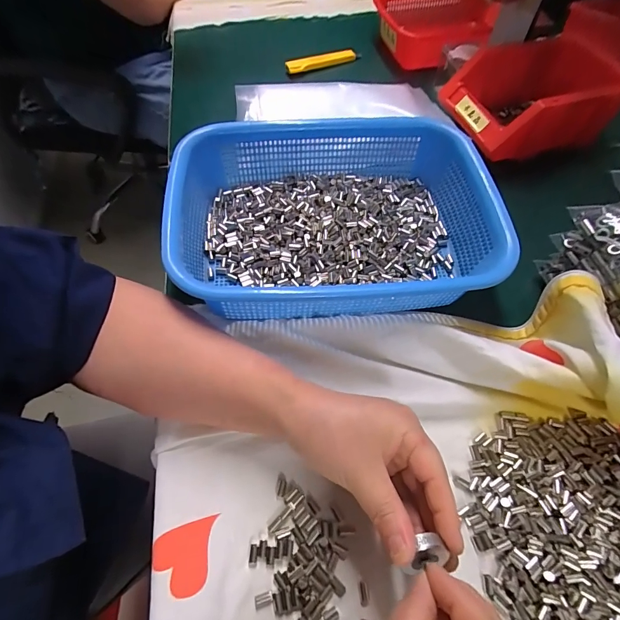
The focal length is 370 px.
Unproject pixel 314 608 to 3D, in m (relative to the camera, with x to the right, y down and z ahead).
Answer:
(0.003, 0.193, 0.239)

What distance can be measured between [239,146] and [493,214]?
0.252 m

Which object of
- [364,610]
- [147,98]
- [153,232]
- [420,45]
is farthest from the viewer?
[153,232]

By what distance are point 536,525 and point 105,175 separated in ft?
5.419

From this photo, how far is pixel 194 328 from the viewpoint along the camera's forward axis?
0.274 meters

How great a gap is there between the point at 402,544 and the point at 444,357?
0.476 ft

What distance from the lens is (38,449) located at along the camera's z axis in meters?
0.215

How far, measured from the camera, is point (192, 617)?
9.28 inches

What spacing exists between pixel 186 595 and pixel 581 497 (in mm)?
281

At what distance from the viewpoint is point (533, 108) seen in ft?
1.248

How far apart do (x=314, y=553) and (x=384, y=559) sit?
0.158 feet

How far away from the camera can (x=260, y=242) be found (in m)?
0.363

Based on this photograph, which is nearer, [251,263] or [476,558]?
[476,558]

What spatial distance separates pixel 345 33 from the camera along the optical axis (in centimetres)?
67.3

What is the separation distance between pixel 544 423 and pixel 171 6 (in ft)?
2.725

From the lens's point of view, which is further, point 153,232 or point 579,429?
point 153,232

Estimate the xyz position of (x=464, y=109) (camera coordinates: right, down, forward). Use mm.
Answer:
(185, -240, 442)

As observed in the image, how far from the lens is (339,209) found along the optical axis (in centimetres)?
38.0

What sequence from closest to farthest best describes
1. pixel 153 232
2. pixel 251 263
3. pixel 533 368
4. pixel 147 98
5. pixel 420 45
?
pixel 533 368
pixel 251 263
pixel 420 45
pixel 147 98
pixel 153 232

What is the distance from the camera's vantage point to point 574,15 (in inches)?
21.50

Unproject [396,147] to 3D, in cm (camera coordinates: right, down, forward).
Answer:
(9.2, -17.3, 39.4)

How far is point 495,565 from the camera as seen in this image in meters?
0.254

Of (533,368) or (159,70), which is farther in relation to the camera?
(159,70)
